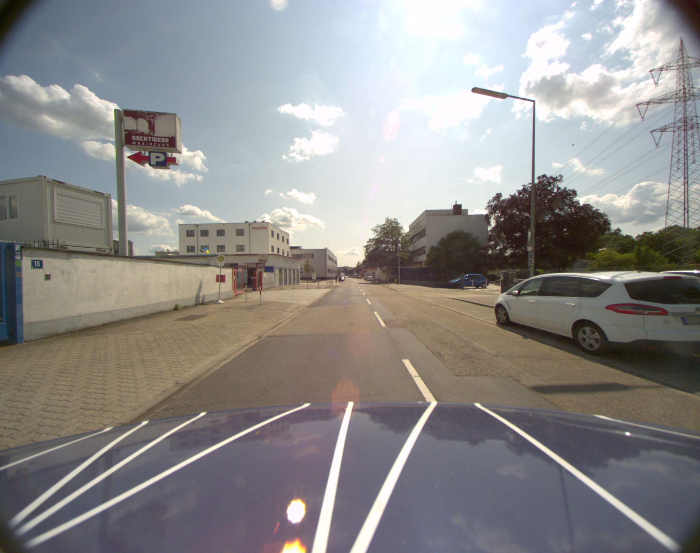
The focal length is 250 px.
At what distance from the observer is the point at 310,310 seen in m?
12.7

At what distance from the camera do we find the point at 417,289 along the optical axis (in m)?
25.4

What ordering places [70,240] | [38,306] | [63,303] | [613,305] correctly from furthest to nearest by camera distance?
[70,240] > [63,303] > [38,306] > [613,305]

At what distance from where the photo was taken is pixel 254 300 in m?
16.9

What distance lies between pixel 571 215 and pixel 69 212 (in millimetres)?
45815

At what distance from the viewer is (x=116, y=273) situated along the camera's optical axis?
23.8ft

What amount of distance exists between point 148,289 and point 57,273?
2.99m

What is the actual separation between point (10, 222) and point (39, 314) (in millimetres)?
9749

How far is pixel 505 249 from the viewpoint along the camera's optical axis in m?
37.2

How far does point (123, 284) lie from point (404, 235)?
5447cm

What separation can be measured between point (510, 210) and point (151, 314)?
40.6 metres

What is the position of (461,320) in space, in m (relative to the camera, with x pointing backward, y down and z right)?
(-9.11, 1.52, 4.07)

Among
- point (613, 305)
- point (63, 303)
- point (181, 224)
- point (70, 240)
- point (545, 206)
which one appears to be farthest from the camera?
point (181, 224)

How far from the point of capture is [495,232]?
36481 millimetres

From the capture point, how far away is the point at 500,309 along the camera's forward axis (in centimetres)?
783

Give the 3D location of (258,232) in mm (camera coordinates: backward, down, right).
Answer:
(-55581, -10679, -20988)

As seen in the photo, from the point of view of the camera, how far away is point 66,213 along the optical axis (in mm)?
10682

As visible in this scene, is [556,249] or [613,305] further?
[556,249]

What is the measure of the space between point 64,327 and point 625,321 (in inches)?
453

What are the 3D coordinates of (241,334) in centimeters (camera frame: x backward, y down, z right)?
(-718, 162, -321)

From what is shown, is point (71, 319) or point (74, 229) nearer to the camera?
point (71, 319)

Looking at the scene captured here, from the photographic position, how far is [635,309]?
412 centimetres

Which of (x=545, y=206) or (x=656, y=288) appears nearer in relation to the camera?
(x=656, y=288)
